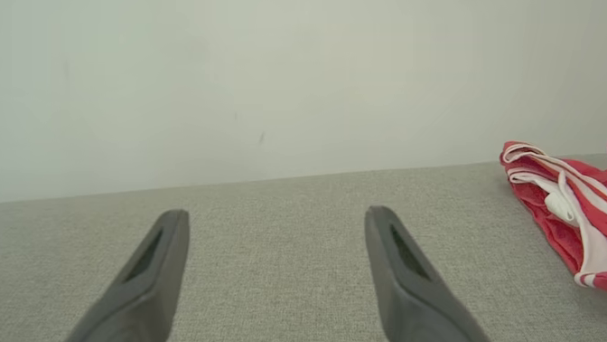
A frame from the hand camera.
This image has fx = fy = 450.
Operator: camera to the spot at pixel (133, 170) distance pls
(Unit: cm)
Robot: Its depth is about 68.8 cm.
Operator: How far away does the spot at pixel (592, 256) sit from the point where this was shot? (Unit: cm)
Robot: Depth: 26.3 cm.
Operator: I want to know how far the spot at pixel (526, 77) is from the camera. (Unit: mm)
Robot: Depth: 600 mm.
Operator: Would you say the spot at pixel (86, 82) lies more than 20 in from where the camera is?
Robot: yep
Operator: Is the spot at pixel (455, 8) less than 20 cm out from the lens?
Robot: nope
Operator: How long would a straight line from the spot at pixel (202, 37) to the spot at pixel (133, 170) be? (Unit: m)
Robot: Straight line: 0.234 m.
